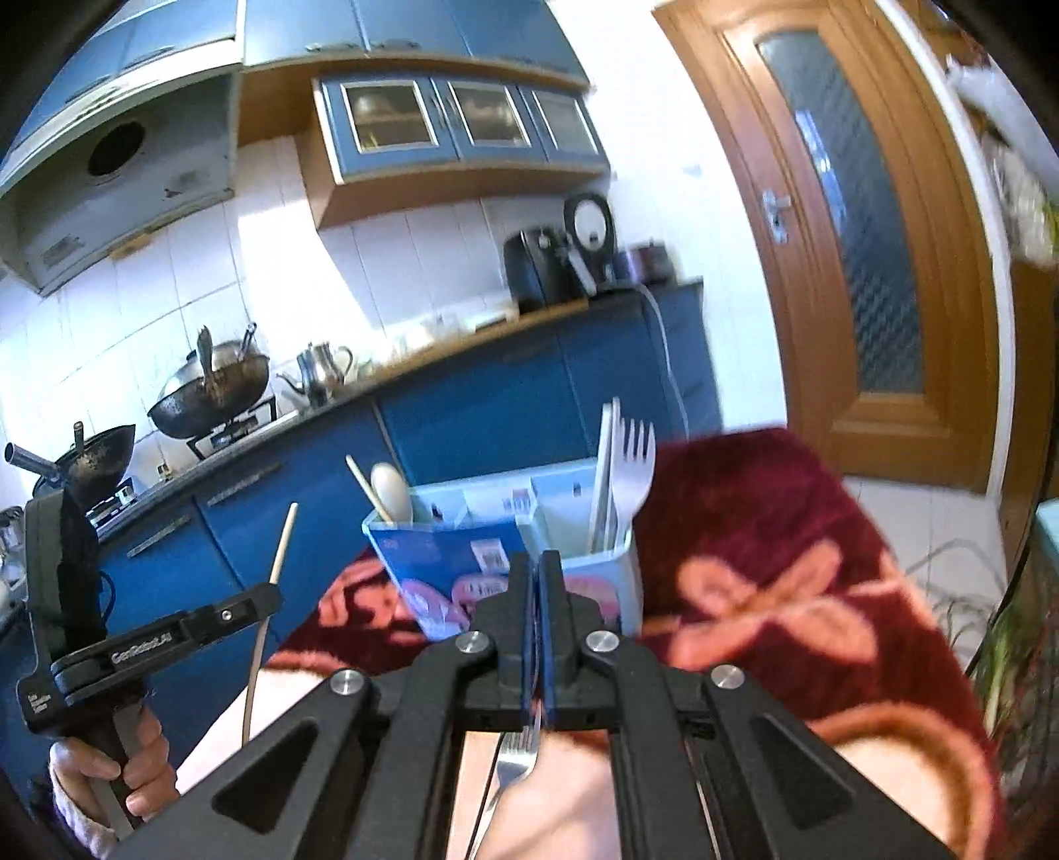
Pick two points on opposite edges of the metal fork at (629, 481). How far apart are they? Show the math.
Actual size ≈ 2.5 cm
Opposite edges: (611, 481), (651, 483)
Size in the image = √((651 - 611)² + (483 - 481)²) = 40 px
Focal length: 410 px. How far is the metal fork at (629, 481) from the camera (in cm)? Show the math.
Distance from the camera = focal length · actual size / size in the image = 410 · 2.5 / 40 = 25.6 cm
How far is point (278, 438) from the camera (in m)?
0.586
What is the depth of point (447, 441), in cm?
79.3
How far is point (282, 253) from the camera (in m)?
0.928
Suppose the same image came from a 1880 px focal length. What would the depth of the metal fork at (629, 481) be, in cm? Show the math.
Distance from the camera = focal length · actual size / size in the image = 1880 · 2.5 / 40 = 117.5 cm
